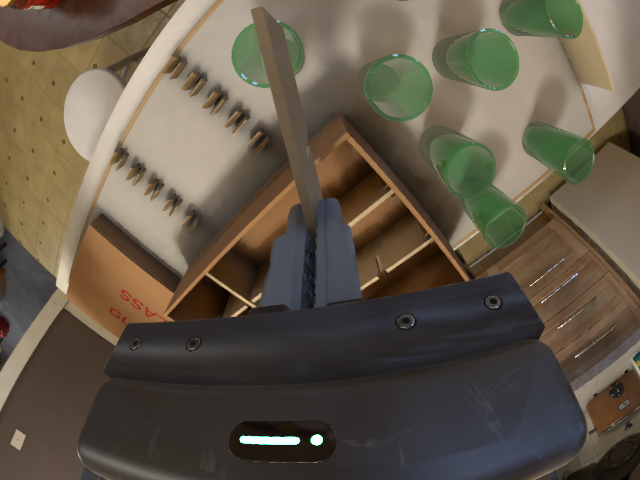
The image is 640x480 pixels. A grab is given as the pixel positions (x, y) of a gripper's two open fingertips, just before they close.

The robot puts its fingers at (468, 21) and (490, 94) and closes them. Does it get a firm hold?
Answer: Yes

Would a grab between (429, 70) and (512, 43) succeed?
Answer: Yes

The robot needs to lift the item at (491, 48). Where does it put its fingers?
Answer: [[470, 18], [477, 99]]

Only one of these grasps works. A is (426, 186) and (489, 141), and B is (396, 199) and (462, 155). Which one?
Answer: A

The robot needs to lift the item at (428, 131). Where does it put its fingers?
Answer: [[433, 189], [478, 128]]

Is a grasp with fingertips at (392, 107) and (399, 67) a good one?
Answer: No

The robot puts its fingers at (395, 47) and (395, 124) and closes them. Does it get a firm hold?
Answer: Yes

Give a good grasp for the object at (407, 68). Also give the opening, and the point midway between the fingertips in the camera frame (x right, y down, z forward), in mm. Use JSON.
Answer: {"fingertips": [[380, 127], [400, 44]], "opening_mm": 72, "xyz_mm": [56, -122, 204]}

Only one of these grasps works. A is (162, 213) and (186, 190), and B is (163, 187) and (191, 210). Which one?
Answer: A

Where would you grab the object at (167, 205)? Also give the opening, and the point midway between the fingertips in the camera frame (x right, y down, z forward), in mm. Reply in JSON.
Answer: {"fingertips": [[167, 213], [181, 191]], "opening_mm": 39, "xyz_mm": [-174, -44, 315]}

